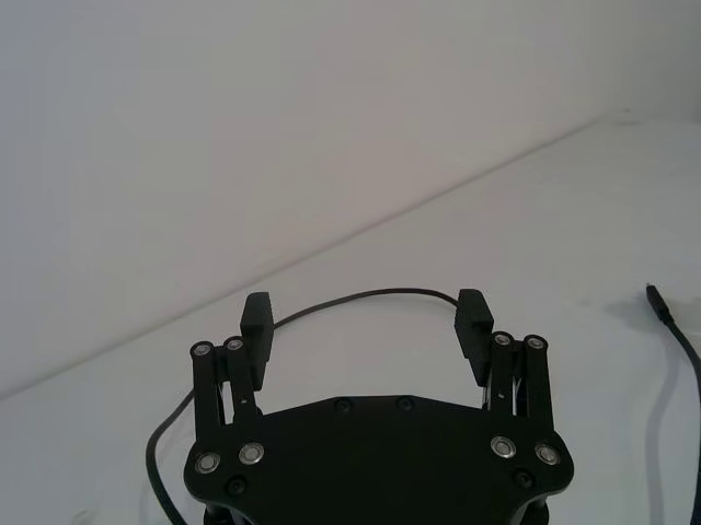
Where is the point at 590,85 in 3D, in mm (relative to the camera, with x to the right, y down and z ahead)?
(402, -298, 710)

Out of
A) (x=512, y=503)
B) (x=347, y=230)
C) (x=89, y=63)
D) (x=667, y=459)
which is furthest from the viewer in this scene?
(x=347, y=230)

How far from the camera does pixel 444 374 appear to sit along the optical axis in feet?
1.05

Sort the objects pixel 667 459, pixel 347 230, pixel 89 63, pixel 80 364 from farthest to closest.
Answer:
1. pixel 347 230
2. pixel 80 364
3. pixel 89 63
4. pixel 667 459

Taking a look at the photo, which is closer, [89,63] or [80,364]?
[89,63]

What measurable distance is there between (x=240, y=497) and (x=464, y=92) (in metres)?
0.58

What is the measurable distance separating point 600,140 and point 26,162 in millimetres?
732

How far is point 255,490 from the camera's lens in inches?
3.63

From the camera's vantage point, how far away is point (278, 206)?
466mm

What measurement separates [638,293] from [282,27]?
1.285 ft

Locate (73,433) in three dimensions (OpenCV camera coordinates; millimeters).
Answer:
(-218, 134, 337)

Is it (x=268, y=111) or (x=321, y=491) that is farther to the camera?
(x=268, y=111)

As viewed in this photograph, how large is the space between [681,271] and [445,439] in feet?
1.21

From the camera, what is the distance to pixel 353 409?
110 mm

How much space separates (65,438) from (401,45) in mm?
505

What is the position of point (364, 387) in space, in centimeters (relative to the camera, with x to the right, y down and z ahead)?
(1.1, 9.3, 32.5)

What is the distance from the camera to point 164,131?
37.7 centimetres

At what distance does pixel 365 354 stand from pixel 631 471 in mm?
193

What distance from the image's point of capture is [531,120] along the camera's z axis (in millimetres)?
662

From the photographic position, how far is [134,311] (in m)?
0.41

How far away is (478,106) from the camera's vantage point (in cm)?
59.0

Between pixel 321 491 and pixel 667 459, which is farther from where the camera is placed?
pixel 667 459

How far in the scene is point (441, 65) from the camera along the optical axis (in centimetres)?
53.3
